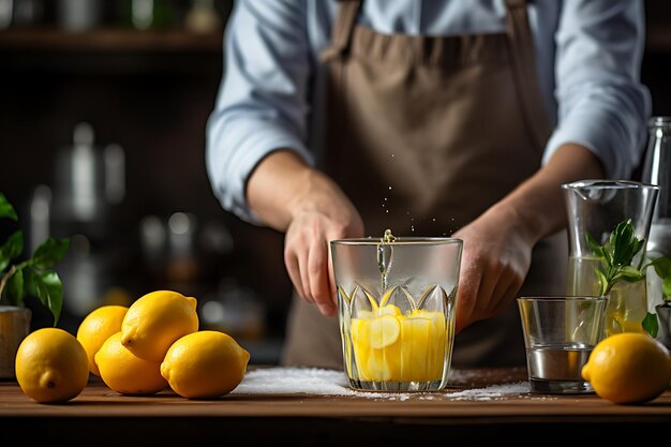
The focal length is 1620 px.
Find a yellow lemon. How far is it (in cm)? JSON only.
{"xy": [205, 364], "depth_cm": 157.0}
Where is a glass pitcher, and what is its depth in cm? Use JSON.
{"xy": [599, 225], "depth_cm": 170.9}
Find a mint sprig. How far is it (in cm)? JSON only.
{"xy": [617, 256], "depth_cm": 165.2}
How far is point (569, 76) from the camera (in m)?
2.235
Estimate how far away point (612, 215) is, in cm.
170.0
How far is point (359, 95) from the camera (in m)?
2.364
